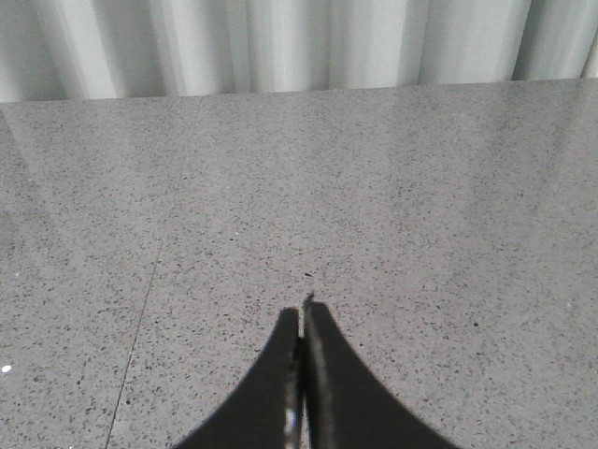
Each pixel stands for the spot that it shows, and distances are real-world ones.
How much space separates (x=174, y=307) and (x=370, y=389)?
0.948ft

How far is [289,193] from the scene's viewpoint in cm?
45.7

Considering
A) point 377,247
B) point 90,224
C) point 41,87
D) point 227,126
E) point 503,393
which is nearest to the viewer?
point 503,393

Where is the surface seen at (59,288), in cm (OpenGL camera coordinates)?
(-18.4, -5.8, -36.0)

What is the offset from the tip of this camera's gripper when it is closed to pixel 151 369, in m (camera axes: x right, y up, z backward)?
(-0.097, -0.070, -0.186)

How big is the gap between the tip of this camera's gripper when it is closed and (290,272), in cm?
25.4

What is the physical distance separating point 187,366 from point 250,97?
1.386ft

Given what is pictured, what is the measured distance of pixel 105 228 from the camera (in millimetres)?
417

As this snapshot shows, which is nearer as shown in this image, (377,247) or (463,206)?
(377,247)

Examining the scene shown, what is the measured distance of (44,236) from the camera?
0.411 meters

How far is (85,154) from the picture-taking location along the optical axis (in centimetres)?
52.0

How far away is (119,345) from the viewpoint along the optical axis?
1.042 ft

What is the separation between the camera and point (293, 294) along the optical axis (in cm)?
35.2

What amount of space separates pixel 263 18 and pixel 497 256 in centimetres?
41.8

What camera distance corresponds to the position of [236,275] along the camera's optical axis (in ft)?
1.209

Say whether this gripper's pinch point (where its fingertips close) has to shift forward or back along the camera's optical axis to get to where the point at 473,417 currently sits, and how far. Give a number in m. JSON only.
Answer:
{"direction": "forward", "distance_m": 0.158}

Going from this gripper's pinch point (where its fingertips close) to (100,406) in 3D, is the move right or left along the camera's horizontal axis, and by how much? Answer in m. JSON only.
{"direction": "left", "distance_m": 0.122}

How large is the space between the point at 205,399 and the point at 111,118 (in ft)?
1.399

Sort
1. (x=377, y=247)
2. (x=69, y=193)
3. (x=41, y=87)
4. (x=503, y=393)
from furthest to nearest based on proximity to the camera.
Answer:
(x=41, y=87) → (x=69, y=193) → (x=377, y=247) → (x=503, y=393)

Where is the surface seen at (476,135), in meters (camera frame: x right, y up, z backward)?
(0.212, 0.092, -0.544)

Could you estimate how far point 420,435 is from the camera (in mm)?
63

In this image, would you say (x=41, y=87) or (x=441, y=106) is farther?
(x=41, y=87)

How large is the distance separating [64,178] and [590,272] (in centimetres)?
49.4

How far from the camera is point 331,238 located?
401 mm

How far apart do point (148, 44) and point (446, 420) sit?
578 mm

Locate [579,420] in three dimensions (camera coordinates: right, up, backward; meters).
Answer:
(0.167, -0.121, -0.272)

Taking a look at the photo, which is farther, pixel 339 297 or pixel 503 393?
pixel 339 297
